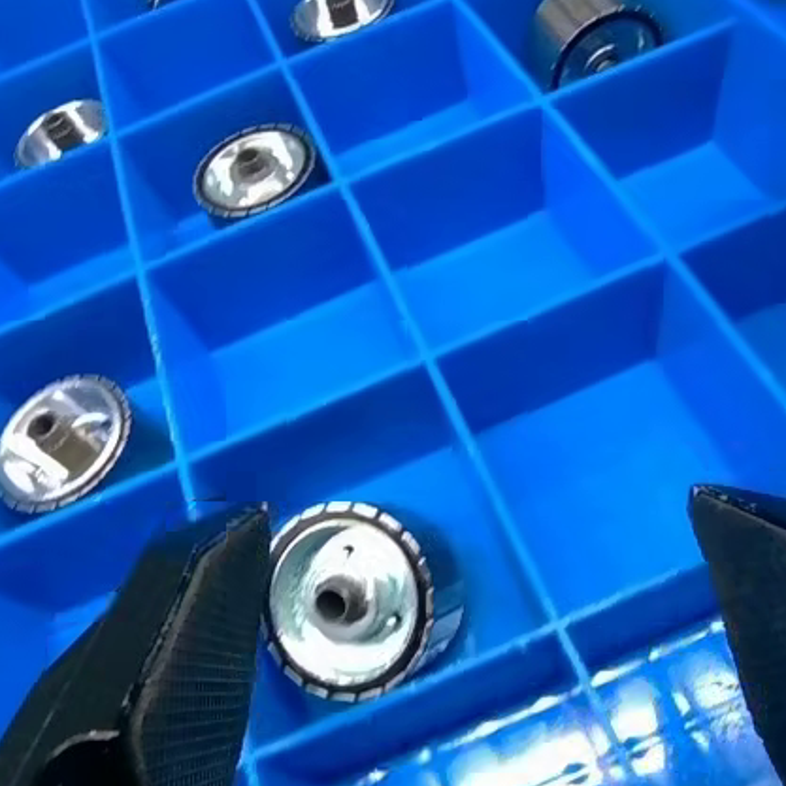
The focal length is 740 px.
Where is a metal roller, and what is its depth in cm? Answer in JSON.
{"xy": [589, 29], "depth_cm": 18.7}
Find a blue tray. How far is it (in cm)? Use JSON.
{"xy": [715, 261], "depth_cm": 15.1}
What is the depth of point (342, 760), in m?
0.123
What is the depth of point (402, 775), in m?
0.126
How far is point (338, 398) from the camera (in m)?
0.146
